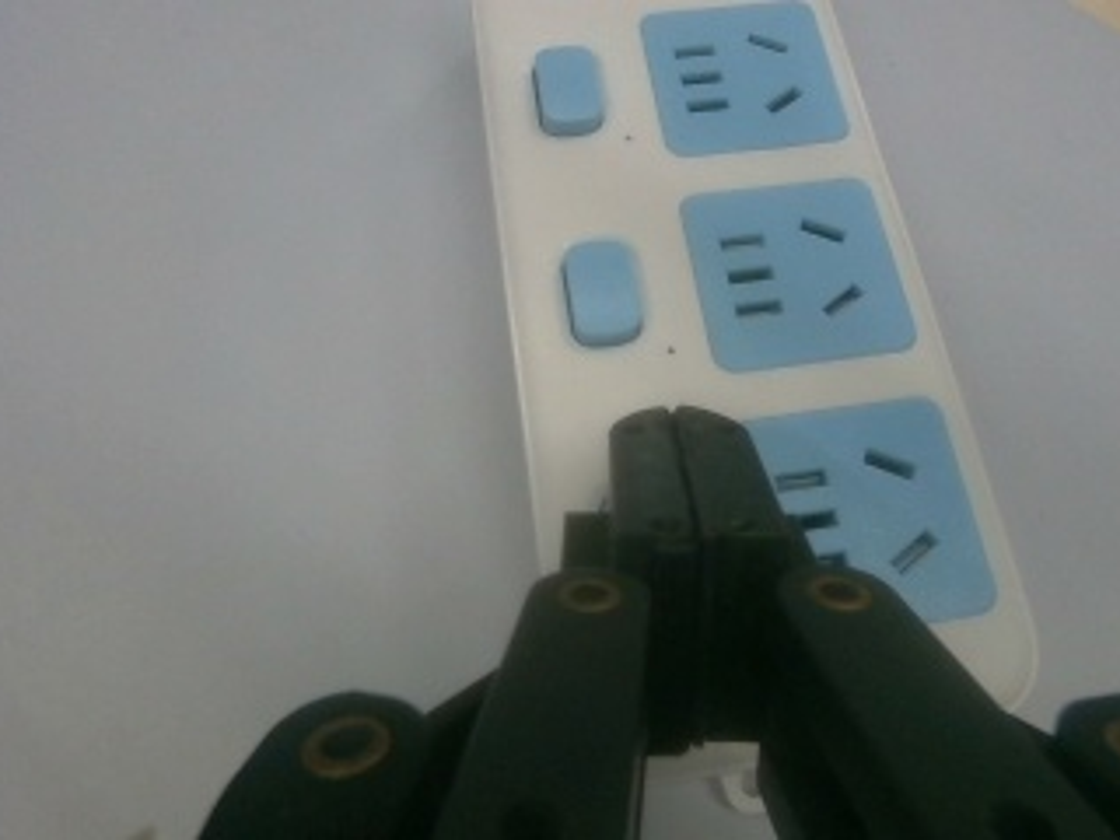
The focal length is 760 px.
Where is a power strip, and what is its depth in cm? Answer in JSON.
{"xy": [715, 288], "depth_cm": 12.8}
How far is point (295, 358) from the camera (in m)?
0.153
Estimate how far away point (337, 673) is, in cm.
13.3
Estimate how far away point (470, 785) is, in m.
0.051
